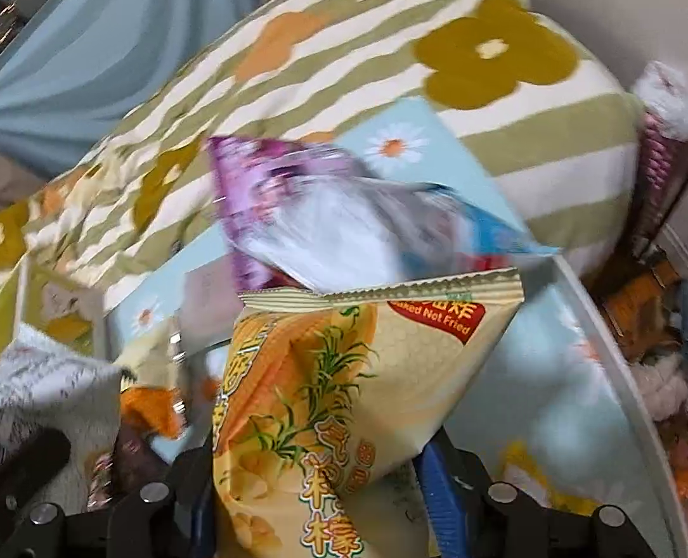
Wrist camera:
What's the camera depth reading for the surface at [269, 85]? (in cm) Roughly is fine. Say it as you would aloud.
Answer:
Seventy-three centimetres
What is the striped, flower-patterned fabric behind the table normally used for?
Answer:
It looks like bedding, which is normally used to cover a bed and keep it comfortable.
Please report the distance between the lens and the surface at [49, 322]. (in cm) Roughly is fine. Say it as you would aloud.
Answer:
Thirty centimetres
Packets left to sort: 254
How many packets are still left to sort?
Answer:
There are 254 packets left to sort.
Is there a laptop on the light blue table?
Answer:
No, there isn't.
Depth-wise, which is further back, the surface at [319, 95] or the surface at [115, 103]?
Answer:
The surface at [115, 103]
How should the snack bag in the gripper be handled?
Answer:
Hold it with a gentle grip so the bag doesn't burst and the snacks inside don't get crushed.
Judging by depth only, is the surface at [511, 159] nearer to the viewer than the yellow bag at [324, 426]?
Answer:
Nope
